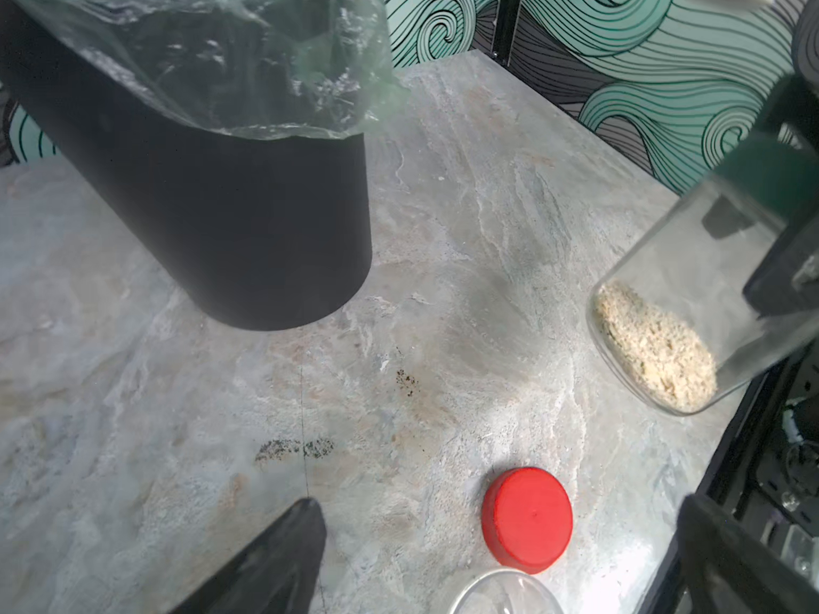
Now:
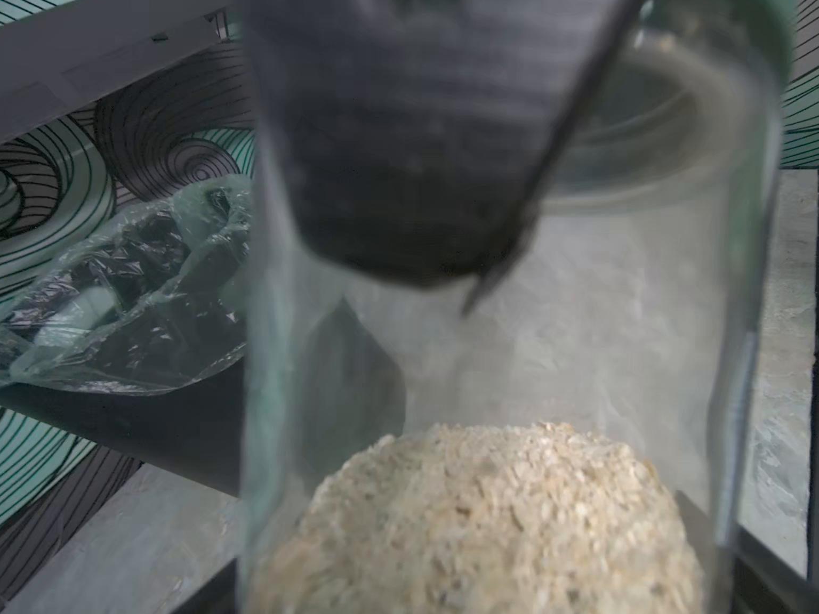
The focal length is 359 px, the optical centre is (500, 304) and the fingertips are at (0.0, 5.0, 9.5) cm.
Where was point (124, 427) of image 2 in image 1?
[101, 129]
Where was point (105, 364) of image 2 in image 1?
[135, 45]
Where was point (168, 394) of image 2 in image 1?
[186, 128]
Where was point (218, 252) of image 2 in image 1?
out of view
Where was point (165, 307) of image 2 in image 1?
[236, 24]
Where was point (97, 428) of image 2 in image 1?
[62, 109]
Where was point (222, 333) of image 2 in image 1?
[280, 99]
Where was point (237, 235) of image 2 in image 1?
out of view
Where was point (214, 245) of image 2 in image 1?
out of view
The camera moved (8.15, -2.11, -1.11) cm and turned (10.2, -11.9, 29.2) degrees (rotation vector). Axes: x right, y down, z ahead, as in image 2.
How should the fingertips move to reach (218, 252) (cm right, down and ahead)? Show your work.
In image 1: out of view, so can't triangulate
Depth by eye ≈ 23.2 cm
Right of the camera ≈ -18.2 cm
Down from the camera ≈ -3.1 cm
From the fingertips = (right, down, depth) - fingertips = (-18.2, -3.1, 23.2) - (0.0, 5.0, 9.5) = (-18.2, -8.1, 13.7) cm
Between the fingers? no
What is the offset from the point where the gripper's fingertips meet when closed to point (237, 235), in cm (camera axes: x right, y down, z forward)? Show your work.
In image 1: out of view, so can't triangulate
Depth by eye ≈ 24.2 cm
Right of the camera ≈ -17.8 cm
Down from the camera ≈ -4.4 cm
From the fingertips = (right, down, depth) - fingertips = (-17.8, -4.4, 24.2) - (0.0, 5.0, 9.5) = (-17.8, -9.4, 14.7) cm
Between the fingers? no
